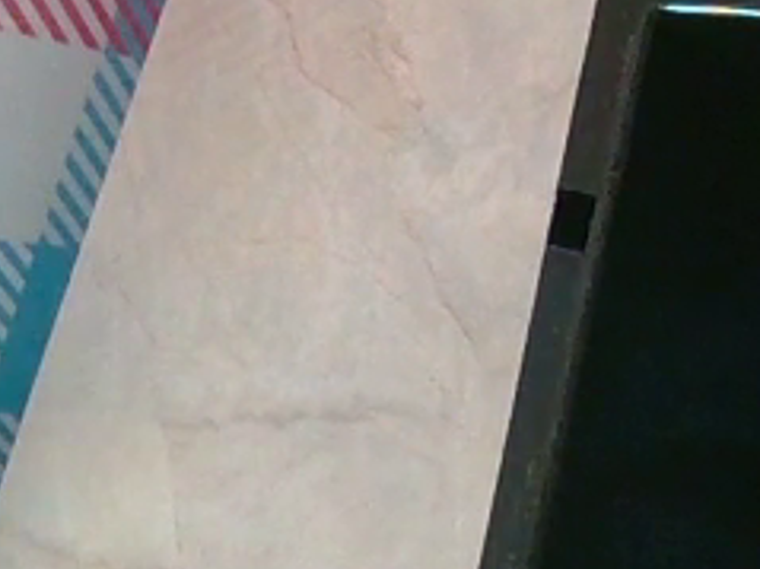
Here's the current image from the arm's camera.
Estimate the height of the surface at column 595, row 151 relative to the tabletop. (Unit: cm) It's 7.7 centimeters up.
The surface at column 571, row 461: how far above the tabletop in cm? It's 7.5 centimeters up.
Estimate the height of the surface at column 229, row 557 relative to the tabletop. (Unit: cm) Its height is 0.0 centimeters.
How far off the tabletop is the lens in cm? It's 18.1 centimeters up.
